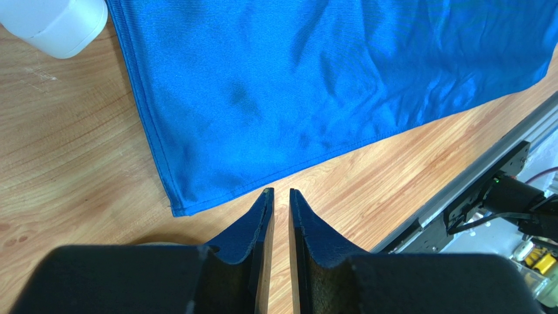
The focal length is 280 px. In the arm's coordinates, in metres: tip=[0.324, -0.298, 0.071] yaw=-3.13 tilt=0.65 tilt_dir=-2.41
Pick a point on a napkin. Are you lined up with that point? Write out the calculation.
Napkin: pixel (294, 85)
Spot straight below the gripper: (238, 152)
Offset right in the picture ~ 0.043 m
Offset up in the picture ~ 0.042 m
Picture right, in the arm's axes = (cos(yaw), sin(yaw)) = (cos(-3.13), sin(-3.13)) = (-1.000, -0.012)
Picture up, in the arm's axes = (-sin(yaw), cos(yaw)) = (0.012, -1.000)
Move = offset right * picture right + offset up * picture up = 0.043 * (-1.000, -0.012) + 0.042 * (0.012, -1.000) = (-0.042, -0.043) m
New position = tip + move = (0.324, -0.298) + (-0.042, -0.043) = (0.282, -0.341) m
Length of the move = sqrt((-0.042)**2 + (-0.043)**2) = 0.060 m
Lined up (within 0.02 m)? 0.060 >= 0.02, so no
